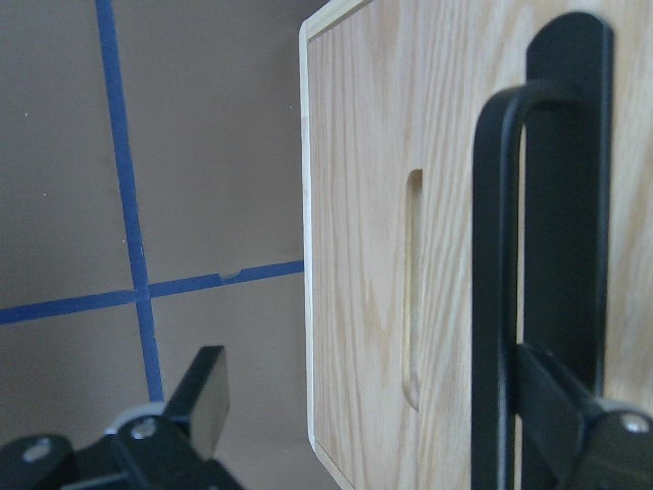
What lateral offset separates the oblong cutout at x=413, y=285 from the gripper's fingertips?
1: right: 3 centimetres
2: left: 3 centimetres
1

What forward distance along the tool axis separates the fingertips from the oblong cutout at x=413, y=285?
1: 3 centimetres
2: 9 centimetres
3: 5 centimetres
2

